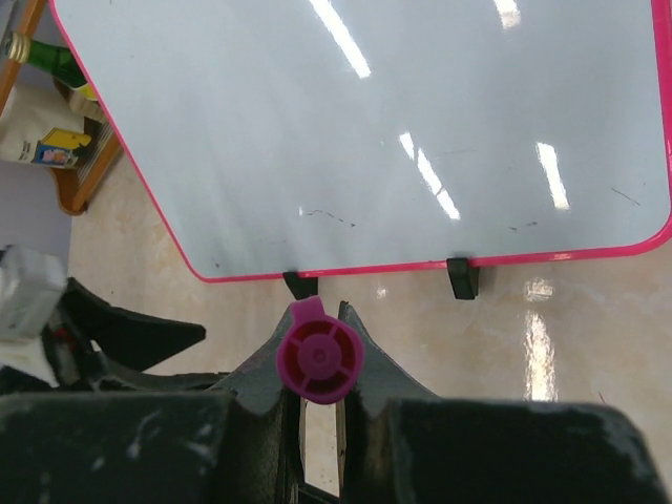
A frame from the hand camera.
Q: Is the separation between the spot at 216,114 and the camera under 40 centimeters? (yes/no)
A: yes
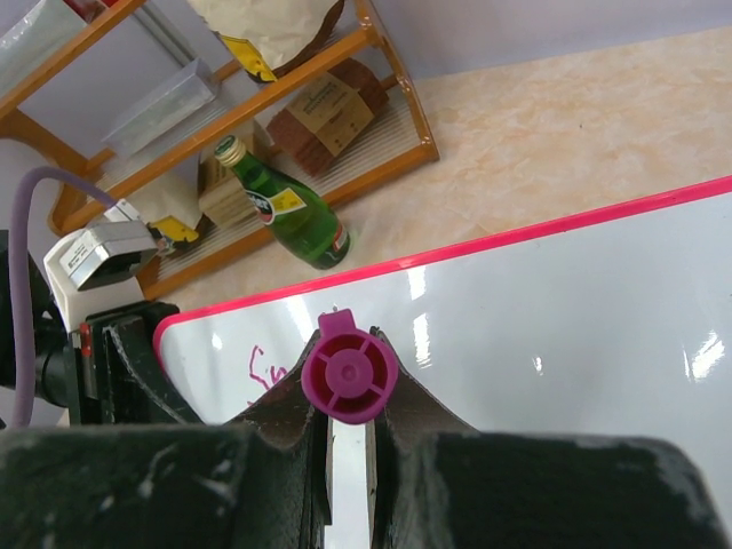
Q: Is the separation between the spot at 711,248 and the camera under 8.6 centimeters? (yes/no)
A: no
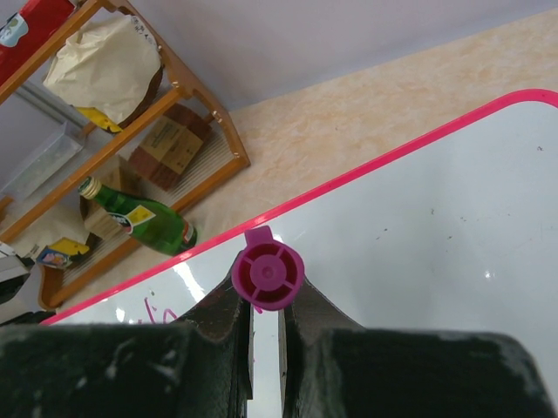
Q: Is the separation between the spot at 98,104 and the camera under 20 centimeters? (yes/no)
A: no
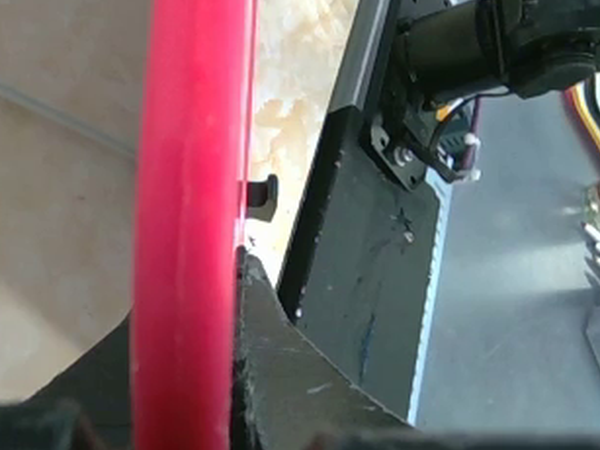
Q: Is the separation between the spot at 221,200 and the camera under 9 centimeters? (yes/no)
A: yes
